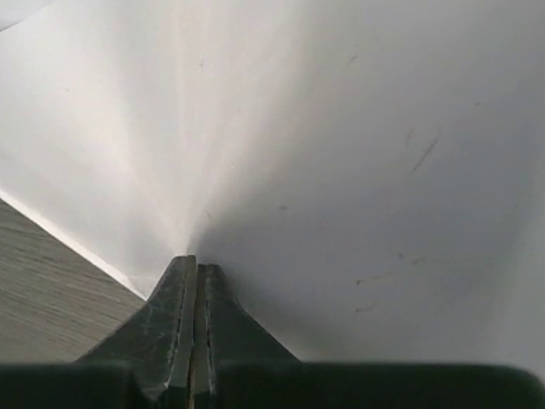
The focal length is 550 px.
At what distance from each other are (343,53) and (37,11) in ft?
0.27

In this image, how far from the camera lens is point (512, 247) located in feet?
0.37

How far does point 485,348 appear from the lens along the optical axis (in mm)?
123

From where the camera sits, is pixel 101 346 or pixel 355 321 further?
pixel 355 321

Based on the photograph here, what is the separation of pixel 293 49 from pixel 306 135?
0.02 metres

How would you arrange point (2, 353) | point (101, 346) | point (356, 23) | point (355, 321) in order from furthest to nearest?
point (2, 353)
point (355, 321)
point (356, 23)
point (101, 346)

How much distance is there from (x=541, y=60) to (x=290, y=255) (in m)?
0.07

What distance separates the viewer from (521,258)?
112 mm

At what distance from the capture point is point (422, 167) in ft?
0.37

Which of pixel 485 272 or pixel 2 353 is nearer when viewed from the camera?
pixel 485 272

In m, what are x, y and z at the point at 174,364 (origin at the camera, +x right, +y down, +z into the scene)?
(-0.014, 0.023, 0.076)

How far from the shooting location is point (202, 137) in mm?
131

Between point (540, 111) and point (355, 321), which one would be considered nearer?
point (540, 111)

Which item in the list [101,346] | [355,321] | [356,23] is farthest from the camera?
[355,321]

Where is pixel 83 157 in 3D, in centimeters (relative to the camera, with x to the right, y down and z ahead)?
(-5.4, -1.3, 15.1)

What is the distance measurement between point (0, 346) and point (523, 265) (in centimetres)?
20.3

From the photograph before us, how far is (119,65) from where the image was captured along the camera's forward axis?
0.13 m

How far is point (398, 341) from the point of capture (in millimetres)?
131

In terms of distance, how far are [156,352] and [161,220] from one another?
70mm

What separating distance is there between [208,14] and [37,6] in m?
0.05

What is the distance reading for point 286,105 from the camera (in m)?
0.12

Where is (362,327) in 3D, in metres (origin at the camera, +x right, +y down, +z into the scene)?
(0.021, 0.029, 0.134)

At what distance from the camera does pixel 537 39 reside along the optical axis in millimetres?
96
